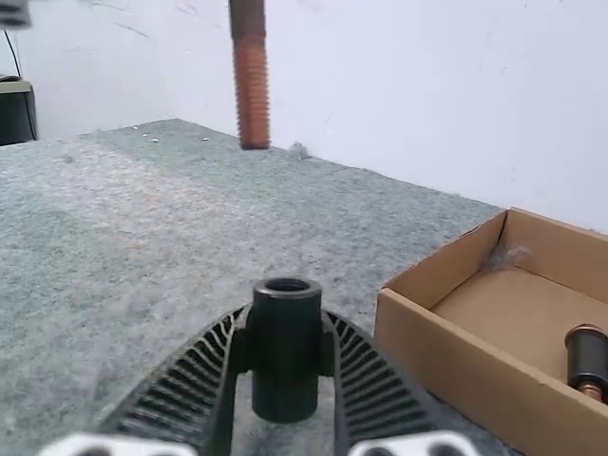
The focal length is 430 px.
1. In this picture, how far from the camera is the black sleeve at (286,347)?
0.122 m.
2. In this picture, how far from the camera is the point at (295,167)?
0.535 m.
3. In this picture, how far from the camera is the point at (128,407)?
0.086 m.
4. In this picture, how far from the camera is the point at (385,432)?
0.082 m.
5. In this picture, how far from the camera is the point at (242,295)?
0.287 m.
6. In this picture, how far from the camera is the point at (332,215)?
0.412 m.
